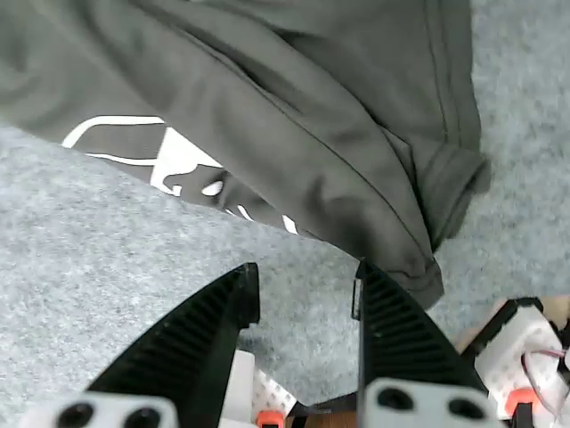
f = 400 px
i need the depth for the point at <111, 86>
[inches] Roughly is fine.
About 8 in.
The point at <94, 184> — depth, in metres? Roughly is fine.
About 0.22 m.
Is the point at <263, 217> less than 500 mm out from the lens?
Yep.
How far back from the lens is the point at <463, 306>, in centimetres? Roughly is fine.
About 26 cm.
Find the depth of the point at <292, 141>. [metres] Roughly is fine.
About 0.20 m.
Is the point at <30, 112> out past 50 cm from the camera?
Nope.
